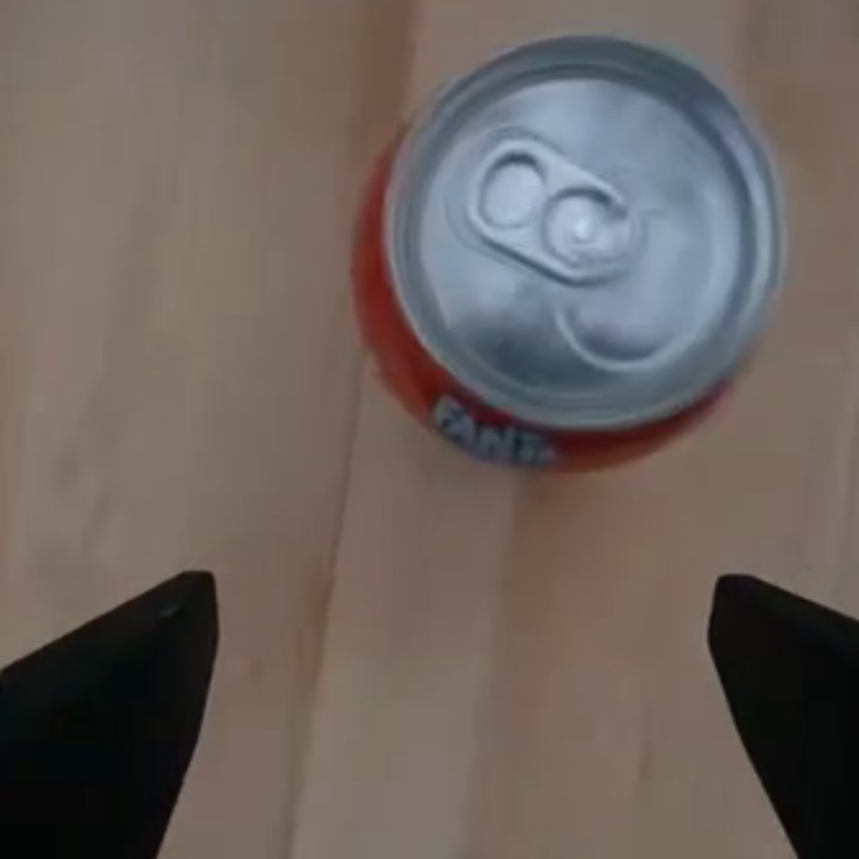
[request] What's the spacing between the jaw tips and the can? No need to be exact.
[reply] 5 cm
